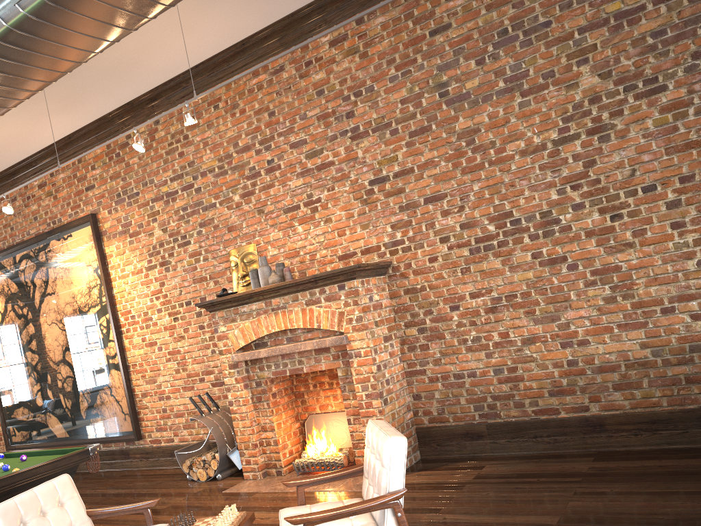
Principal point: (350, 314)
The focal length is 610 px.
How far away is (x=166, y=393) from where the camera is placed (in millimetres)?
7585

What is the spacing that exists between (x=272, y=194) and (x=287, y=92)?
1034 millimetres

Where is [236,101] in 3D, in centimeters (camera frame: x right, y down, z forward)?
(-122, -228, 648)

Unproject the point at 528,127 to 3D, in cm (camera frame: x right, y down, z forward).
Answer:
(145, -153, 494)

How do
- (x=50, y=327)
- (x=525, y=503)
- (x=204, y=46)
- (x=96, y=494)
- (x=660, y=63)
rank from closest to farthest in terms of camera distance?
(x=525, y=503), (x=660, y=63), (x=204, y=46), (x=96, y=494), (x=50, y=327)

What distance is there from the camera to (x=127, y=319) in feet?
25.6

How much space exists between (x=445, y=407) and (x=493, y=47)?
3.13 m

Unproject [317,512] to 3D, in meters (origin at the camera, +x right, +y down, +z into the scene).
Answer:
(-0.16, 0.97, 2.99)

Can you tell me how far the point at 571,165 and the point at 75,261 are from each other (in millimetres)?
6403

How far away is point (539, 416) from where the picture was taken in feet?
16.9

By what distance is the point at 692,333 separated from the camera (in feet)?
14.8

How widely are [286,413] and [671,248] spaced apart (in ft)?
12.7

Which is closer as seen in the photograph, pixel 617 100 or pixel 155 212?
pixel 617 100

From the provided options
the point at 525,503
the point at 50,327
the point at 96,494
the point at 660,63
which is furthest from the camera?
the point at 50,327

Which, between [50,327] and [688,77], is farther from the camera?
[50,327]

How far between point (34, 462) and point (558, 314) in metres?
4.54

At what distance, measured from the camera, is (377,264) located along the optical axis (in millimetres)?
5488

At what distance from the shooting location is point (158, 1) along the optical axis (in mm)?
3835

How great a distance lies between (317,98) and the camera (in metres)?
5.95

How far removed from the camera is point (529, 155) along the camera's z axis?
16.3ft

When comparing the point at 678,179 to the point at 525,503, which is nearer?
the point at 525,503

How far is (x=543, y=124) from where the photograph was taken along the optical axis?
488 centimetres

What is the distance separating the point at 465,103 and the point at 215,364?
3.97 m
